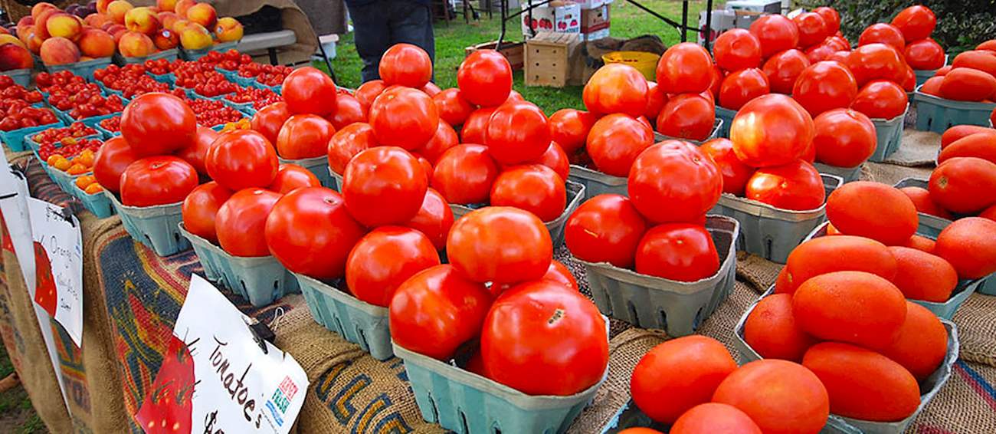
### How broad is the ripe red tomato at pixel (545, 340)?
About 0.089 metres

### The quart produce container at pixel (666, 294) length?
About 0.134 metres

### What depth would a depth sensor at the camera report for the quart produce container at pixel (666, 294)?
About 0.727 metres

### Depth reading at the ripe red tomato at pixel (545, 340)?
About 0.555 metres

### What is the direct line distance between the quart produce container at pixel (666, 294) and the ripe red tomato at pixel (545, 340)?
About 0.211 metres

